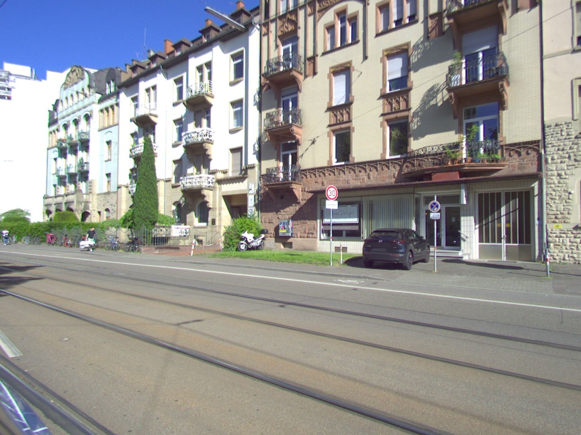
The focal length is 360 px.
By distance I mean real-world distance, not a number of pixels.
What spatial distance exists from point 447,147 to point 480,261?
5143mm

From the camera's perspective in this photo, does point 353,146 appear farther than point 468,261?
Yes

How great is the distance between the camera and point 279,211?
942 inches

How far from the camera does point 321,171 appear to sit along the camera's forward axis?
2200cm

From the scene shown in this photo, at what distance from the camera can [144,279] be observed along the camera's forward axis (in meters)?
11.1

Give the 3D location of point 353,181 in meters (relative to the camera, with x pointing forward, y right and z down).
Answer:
(20.59, 3.60, -2.00)

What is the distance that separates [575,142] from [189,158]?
2468cm

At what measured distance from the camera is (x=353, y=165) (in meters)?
20.6

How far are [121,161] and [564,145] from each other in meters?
36.3

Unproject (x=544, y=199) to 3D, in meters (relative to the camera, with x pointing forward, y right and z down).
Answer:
(14.83, 10.53, -0.73)

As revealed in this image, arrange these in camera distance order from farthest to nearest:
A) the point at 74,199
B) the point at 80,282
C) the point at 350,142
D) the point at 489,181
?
1. the point at 74,199
2. the point at 350,142
3. the point at 489,181
4. the point at 80,282

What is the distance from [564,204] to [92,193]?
41947 millimetres

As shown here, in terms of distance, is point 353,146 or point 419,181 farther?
point 353,146

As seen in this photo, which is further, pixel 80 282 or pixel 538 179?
pixel 538 179

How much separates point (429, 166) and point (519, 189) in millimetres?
4035

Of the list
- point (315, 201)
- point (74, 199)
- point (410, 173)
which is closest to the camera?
point (410, 173)

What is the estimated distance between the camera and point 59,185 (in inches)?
1826

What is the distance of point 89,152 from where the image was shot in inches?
1635

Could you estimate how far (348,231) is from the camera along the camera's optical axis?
2485cm

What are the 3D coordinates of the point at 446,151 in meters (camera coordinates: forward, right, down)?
(17.07, 7.41, -3.03)

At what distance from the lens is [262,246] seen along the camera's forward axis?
2373 cm

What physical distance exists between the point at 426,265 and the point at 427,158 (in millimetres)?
5913

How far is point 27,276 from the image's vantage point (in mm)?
11762
